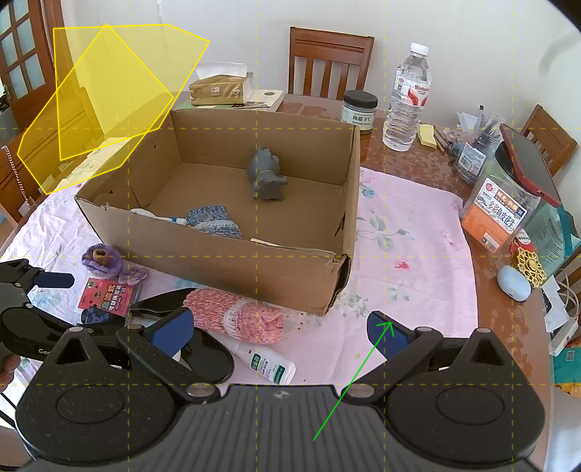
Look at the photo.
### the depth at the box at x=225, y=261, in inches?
8.8 inches.

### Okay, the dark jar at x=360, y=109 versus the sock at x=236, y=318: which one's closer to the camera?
The sock.

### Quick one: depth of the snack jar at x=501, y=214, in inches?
10.6 inches.

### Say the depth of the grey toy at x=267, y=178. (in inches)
13.3 inches.

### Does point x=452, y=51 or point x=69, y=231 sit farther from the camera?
Point x=452, y=51.

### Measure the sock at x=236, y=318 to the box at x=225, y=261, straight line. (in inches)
1.9 inches.

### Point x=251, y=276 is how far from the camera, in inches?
9.2 inches.

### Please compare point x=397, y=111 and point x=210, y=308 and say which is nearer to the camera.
Point x=210, y=308.

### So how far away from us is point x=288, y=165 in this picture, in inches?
15.2 inches.

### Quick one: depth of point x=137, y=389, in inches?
2.0 inches.

